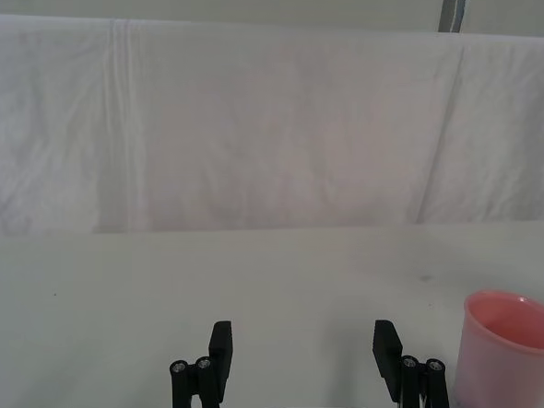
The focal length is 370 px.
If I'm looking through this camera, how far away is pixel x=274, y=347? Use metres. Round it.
0.35 metres
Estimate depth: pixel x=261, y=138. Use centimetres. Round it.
57 centimetres
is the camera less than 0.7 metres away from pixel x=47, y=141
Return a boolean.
true
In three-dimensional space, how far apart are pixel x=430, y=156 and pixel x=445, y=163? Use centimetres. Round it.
4 centimetres
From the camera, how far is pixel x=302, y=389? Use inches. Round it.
12 inches
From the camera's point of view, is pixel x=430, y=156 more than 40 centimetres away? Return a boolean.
true
